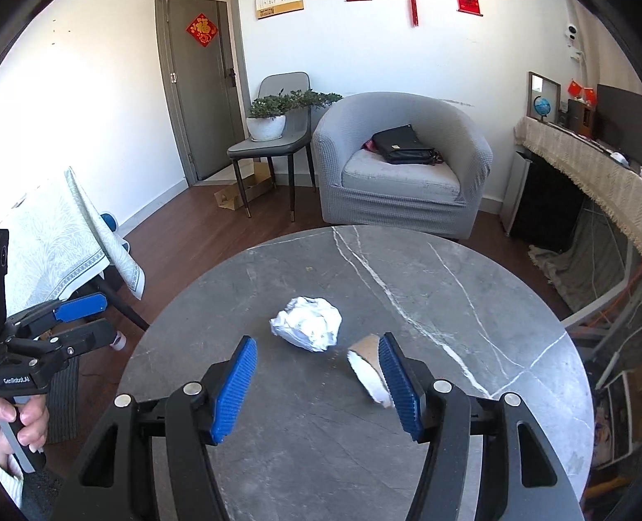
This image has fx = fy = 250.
Could you check if point (449, 180) is closer to the camera than 60 cm? Write 1 for yes and 0 for no.
Answer:
0
Say the depth of point (177, 145).
Answer:
188.0 cm
which one closer to camera, the crumpled white paper ball located at (307, 324) or the round grey marble table located at (462, 291)?
Answer:
The crumpled white paper ball
